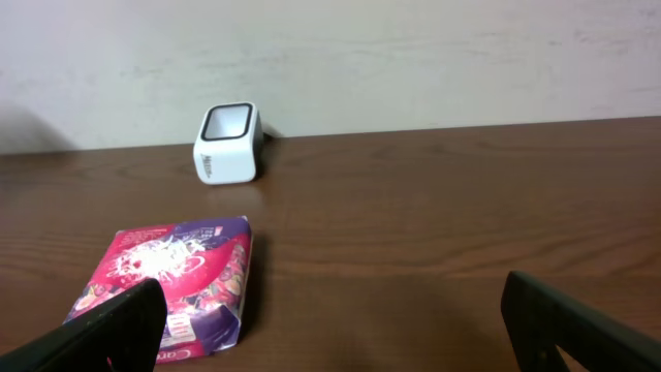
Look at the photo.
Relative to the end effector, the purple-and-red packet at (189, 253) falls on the left.
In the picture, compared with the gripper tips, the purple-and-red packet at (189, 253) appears higher.
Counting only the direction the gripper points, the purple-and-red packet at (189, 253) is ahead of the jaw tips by 155 millimetres.
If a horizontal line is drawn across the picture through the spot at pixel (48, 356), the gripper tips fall above it.
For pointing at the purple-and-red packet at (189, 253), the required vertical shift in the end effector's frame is down.
